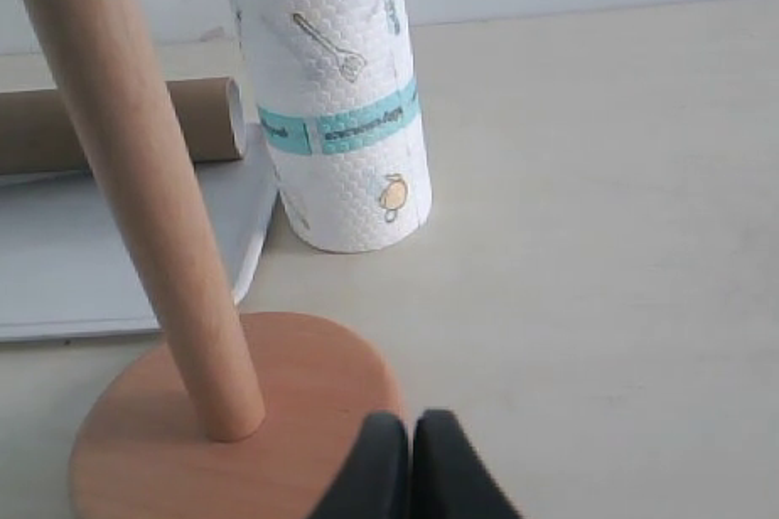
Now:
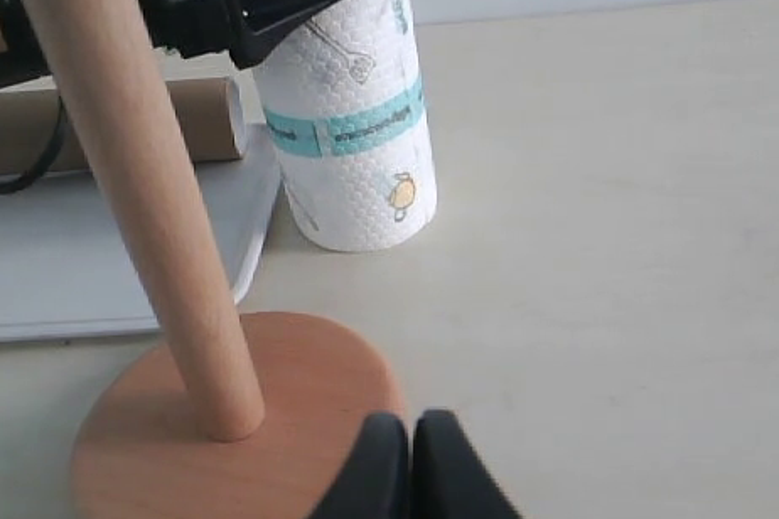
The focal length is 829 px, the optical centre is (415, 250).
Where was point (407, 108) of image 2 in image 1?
[399, 109]
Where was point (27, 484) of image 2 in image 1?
[19, 481]
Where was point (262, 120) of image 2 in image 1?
[256, 118]
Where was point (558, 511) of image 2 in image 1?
[545, 508]
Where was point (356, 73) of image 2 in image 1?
[346, 71]
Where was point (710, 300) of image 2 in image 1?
[701, 299]
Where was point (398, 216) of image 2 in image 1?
[389, 217]
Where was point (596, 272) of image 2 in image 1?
[587, 270]
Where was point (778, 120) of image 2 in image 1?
[773, 119]
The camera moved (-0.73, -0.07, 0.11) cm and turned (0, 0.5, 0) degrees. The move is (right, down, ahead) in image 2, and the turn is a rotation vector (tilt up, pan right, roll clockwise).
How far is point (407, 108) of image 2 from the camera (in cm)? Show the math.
Match in image 1: (399, 109)
Lens distortion: small
Corrected for the turn = (399, 109) rotated by (0, -0.5, 0) degrees = (392, 109)
Shift in x = 392 - 407 = -15 px
Pixels from centre = 392 - 415 = -23 px
Depth = (focal length * move right - pixels from centre * move ahead) / shift = (829 * (-0.73) - (-23) * 0.11) / (-15) = (-605.17 - (-2.53)) / (-15) = -602.64 / (-15) = 40.2 cm
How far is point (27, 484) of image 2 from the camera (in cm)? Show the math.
Match in image 1: (19, 481)
Lens distortion: small
Corrected for the turn = (19, 481) rotated by (0, -0.5, 0) degrees = (10, 482)
Shift in x = 10 - 27 = -17 px
Pixels from centre = 10 - 415 = -405 px
Depth = (focal length * move right - pixels from centre * move ahead) / shift = (829 * (-0.73) - (-405) * 0.11) / (-17) = (-605.17 - (-44.55)) / (-17) = -560.62 / (-17) = 33.0 cm
